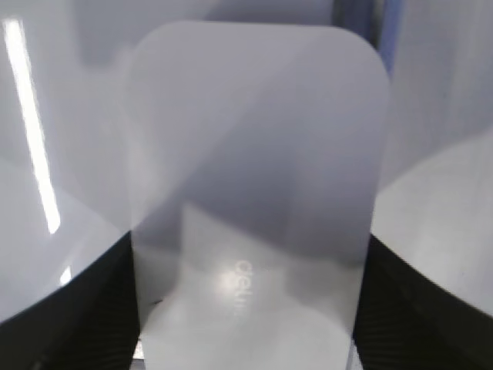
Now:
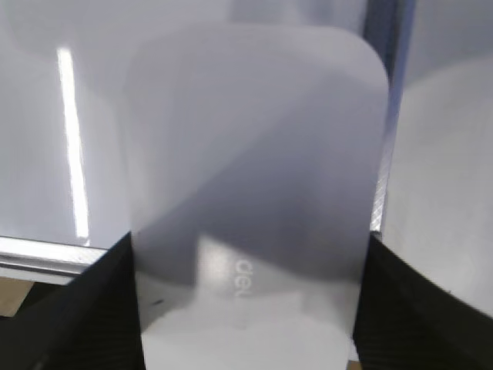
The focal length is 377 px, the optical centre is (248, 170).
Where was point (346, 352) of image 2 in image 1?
moved
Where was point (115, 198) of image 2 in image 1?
[17, 263]
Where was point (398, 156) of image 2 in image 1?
[377, 206]
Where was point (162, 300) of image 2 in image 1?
moved
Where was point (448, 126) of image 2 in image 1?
[440, 169]
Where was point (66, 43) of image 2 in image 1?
out of view
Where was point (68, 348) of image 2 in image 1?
on the gripper
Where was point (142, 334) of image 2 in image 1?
moved
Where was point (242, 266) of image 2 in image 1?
moved
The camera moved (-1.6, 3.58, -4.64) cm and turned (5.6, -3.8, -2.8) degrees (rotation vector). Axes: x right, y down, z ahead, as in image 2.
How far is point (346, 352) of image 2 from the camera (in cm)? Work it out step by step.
Same point in image 1: it moved, so can't triangulate
Estimated depth ≈ 10.6 cm
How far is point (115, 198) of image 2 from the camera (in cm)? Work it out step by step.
Same point in image 1: (17, 263)
Lens distortion: small
Without the rotation = (17, 263) rotated by (-5.6, 3.8, 2.8) degrees = (39, 288)
Shift in y = 288 - 198 = 90 px
Pixels from centre = 288 - 170 = 118 px
Depth = (focal length * move down - pixels from centre * move ahead) / shift = (377 * 3.58 - 118 * (-4.64)) / 90 = (1349.66 - (-547.52)) / 90 = 1897.18 / 90 = 21.1 cm
